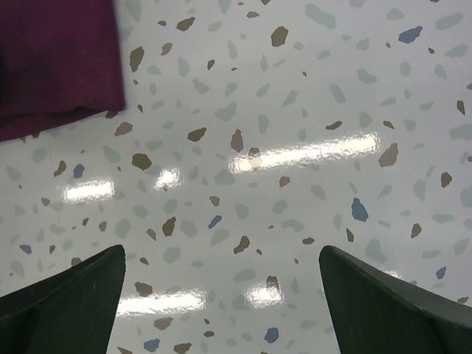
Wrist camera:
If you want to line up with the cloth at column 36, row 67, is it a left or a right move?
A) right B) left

B

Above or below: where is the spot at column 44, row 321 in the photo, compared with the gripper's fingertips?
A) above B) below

B

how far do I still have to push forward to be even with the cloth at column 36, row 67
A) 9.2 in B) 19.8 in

A

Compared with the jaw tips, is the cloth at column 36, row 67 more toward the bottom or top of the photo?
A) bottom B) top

B

